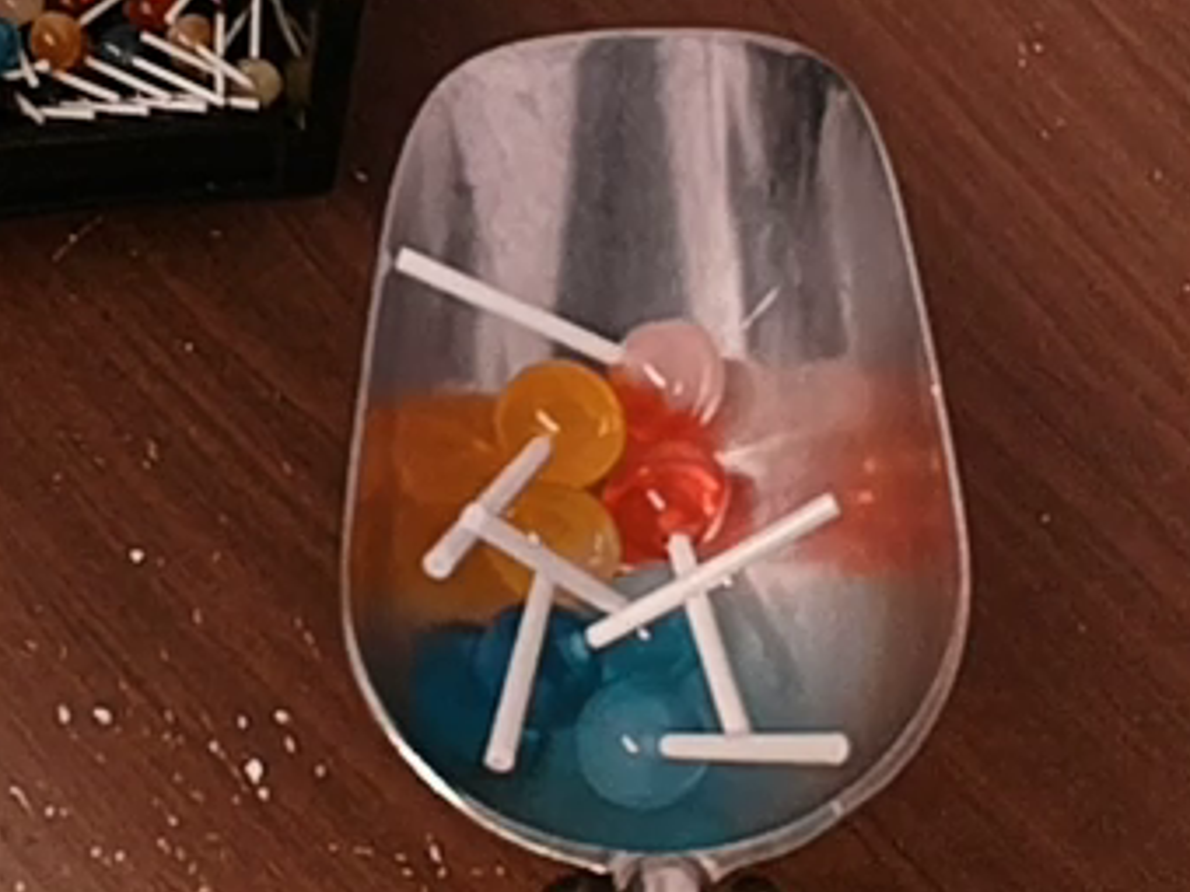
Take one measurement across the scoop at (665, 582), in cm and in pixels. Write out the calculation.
True size: about 5.7 cm
Opposite edges: (344, 582), (967, 582)
Size in the image = 967 - 344 = 623 px
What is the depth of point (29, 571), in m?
0.27
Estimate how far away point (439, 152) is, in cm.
13.3
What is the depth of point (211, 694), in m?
0.27
